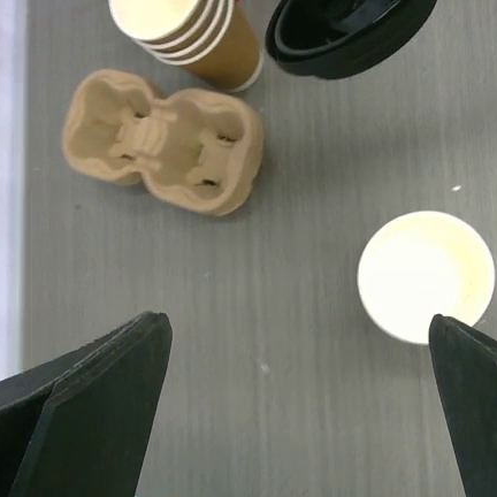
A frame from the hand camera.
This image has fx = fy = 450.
Q1. Sweeping a vertical line from the image's left edge toward its right, would it reach the black lid @ (320, 31) before the top cup @ (151, 16)?
A) no B) yes
A1. A) no

Q2. If the top cup @ (151, 16) and the black lid @ (320, 31) swapped places, would the top cup @ (151, 16) end up farther left in the picture?
A) yes B) no
A2. B) no

Q3. If a grayscale depth render shows close things white and distant things black, which would be blacker, the black lid @ (320, 31) or the top cup @ (151, 16)?
A) the top cup B) the black lid
A3. A) the top cup

Q4. With +z pointing forward from the camera, does the top cup @ (151, 16) have the lesser z coordinate compared with the black lid @ (320, 31)?
A) yes B) no
A4. B) no

